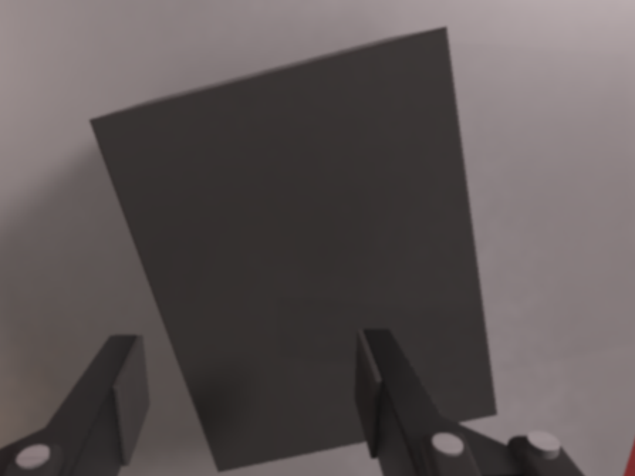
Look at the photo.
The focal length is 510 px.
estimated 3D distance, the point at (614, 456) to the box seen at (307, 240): 9 inches
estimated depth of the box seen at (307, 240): 6 inches
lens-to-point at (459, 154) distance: 5 inches
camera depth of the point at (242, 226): 6 inches
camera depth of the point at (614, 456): 11 inches
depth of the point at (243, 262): 6 inches
